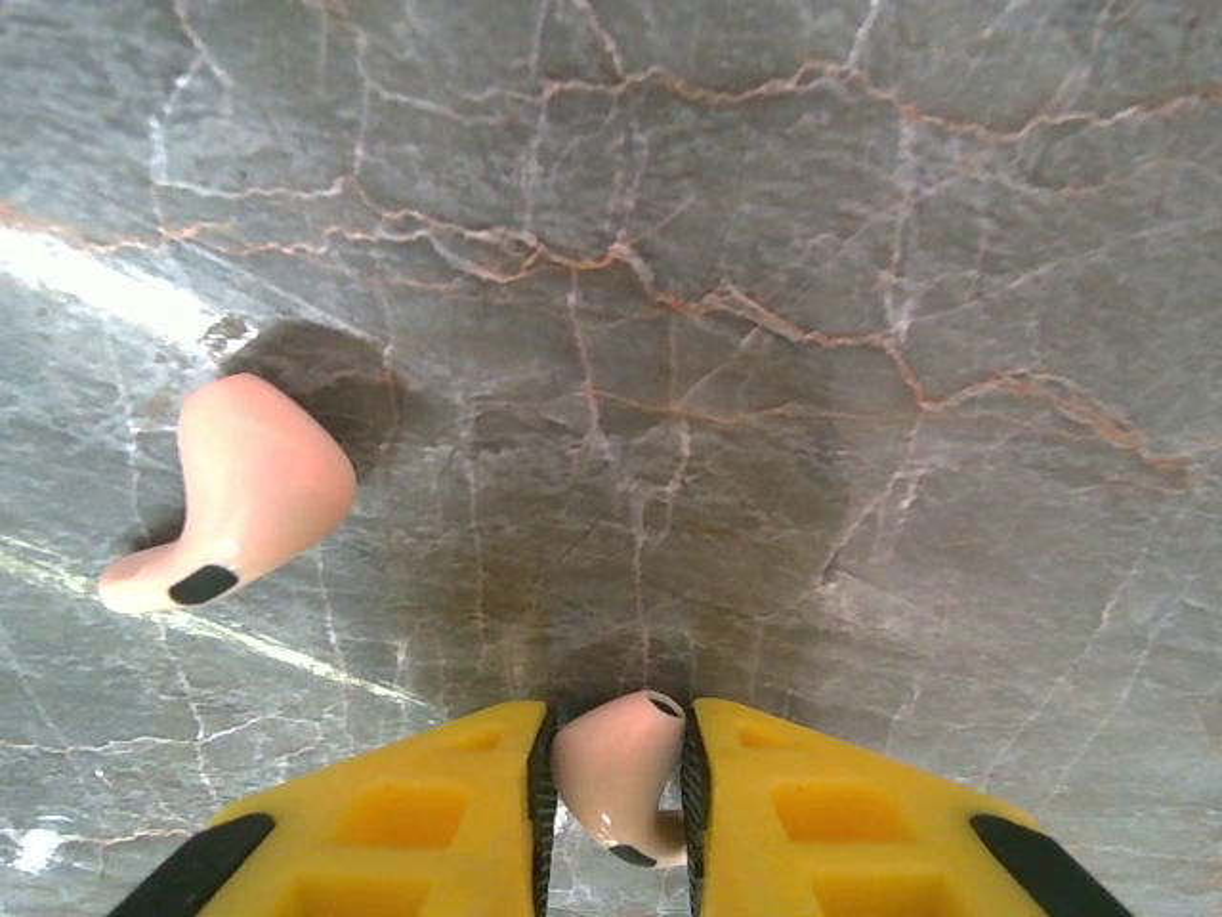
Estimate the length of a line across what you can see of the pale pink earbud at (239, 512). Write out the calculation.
True size ≈ 2.0 cm
Edge pixels: (197, 604), (292, 402)
Size in pixels = sqrt((292 - 197)^2 + (604 - 402)^2) = 223 px
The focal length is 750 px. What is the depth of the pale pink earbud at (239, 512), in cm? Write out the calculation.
Depth = focal length * true size / size in pixels = 750 * 2.0 / 223 = 6.7 cm
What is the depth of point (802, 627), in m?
0.085
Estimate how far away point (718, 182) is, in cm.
6.1
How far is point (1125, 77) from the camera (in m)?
0.058
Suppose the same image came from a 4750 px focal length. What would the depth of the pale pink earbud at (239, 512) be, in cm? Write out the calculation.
Depth = focal length * true size / size in pixels = 4750 * 2.0 / 223 = 42.6 cm
